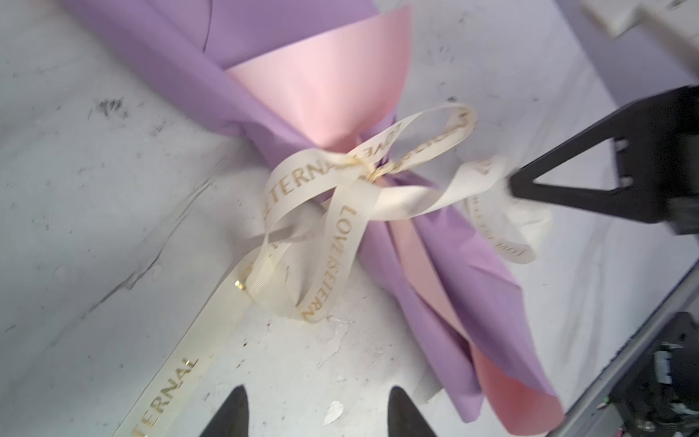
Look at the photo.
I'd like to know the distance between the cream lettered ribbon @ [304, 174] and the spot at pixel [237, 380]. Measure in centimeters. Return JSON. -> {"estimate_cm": 14.4}
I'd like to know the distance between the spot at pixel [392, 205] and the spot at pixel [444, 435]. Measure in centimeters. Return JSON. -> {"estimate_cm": 19.5}
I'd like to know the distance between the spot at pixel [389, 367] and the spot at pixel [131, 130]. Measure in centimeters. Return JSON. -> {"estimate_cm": 27.4}
